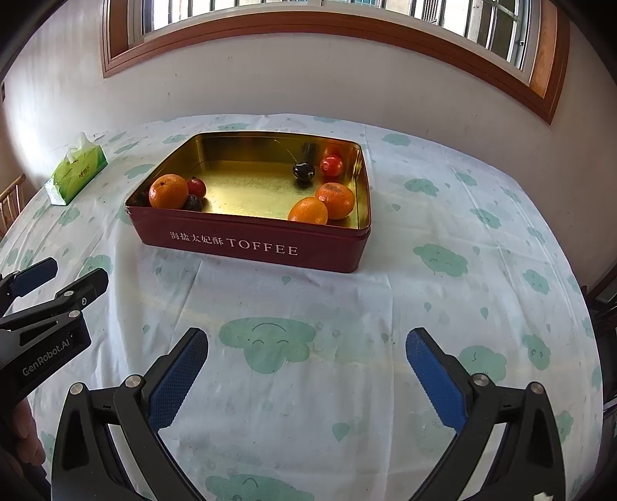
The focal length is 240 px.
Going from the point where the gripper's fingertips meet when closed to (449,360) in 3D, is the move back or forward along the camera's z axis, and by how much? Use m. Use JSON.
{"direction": "back", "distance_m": 0.057}

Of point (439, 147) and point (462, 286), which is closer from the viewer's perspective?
point (462, 286)

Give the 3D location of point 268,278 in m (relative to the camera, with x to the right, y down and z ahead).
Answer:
(-0.033, 0.014, 0.200)

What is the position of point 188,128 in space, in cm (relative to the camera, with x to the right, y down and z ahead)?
(-26.6, -29.9, 42.4)

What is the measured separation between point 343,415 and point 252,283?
12.6 centimetres

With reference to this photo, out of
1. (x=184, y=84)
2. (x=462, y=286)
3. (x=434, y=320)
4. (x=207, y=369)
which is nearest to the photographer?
(x=207, y=369)

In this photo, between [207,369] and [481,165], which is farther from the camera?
[481,165]

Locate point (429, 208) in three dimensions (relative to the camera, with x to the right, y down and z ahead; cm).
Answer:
(16.4, -7.2, 28.4)

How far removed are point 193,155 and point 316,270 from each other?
252mm

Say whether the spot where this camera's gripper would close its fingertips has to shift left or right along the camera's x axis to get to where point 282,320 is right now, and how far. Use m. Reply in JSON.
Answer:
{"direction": "left", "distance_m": 0.020}

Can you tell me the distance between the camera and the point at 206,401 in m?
0.133

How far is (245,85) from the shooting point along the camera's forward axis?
51.0cm

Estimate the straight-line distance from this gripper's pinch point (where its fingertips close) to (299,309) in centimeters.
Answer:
5.6

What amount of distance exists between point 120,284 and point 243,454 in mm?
188

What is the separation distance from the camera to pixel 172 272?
196 millimetres

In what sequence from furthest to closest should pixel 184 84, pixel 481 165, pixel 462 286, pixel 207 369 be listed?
1. pixel 184 84
2. pixel 481 165
3. pixel 462 286
4. pixel 207 369

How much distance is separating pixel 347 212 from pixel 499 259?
0.714 feet

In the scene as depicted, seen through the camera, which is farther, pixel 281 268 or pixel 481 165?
pixel 481 165

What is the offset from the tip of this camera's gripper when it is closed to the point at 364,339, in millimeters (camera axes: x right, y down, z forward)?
(43, 23, 42)

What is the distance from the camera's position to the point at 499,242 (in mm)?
260

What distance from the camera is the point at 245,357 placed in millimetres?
157

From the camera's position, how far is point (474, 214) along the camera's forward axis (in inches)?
11.56

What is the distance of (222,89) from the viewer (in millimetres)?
522

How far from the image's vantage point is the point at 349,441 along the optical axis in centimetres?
12.3

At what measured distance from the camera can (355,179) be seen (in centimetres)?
30.4

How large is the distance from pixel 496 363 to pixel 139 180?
515 mm

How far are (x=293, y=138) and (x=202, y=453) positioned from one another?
0.347 meters
